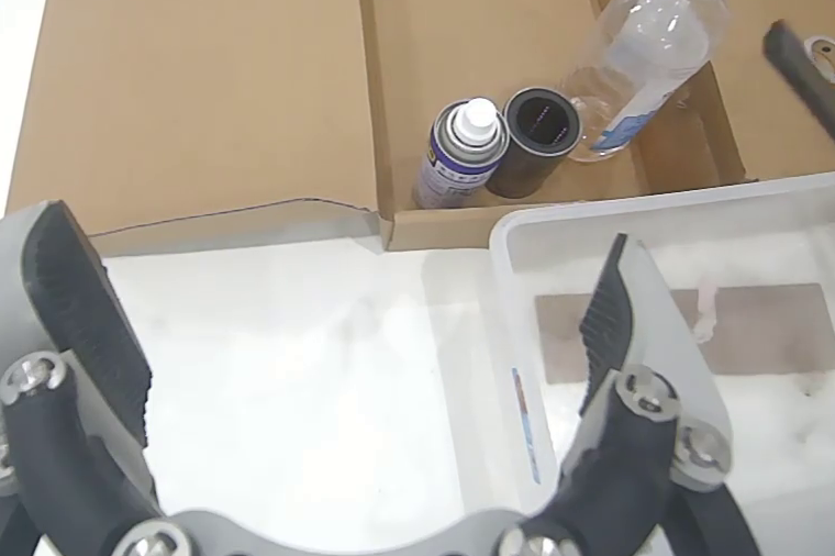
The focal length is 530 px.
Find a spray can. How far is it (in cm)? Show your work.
Pixel: (470, 131)
Endpoints: (428, 146), (497, 165)
Apparent span = √((497 - 428)² + (165 - 146)²) = 72 px
Physical span ≈ 4.0 cm
Depth = focal length · physical span / apparent span = 530 · 4.0 / 72 = 29.4 cm
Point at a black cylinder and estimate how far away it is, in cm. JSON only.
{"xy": [544, 123], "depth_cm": 34.0}
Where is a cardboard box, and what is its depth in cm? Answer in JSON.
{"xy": [246, 63], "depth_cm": 37.5}
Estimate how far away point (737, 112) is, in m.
0.415
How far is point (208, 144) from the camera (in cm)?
35.8
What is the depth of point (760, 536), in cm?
30.6
